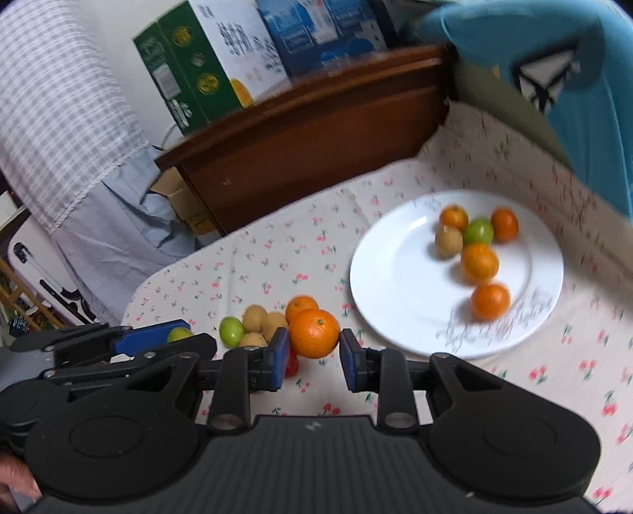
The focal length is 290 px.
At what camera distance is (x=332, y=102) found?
0.372m

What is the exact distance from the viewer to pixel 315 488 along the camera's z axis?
0.126ft

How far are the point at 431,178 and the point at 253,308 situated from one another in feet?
0.938

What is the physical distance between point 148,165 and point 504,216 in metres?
0.755

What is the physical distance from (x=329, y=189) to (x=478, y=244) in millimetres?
259

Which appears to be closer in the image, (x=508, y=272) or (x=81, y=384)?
(x=81, y=384)

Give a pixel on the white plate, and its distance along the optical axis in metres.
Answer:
(396, 273), 0.275 metres

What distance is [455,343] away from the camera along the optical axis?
190 mm

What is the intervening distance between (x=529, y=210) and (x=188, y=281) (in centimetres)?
45.3

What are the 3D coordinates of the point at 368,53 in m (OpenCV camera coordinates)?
(0.108, -0.410, 0.455)

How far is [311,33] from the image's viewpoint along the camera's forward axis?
0.477 metres

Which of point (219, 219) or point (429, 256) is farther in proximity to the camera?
point (219, 219)

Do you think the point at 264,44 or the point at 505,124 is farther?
the point at 264,44

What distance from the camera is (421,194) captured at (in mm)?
355

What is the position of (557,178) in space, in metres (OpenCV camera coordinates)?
(0.220, -0.078, 0.188)

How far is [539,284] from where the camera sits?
0.628 ft

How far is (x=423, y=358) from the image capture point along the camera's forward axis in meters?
0.208

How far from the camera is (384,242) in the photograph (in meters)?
0.304
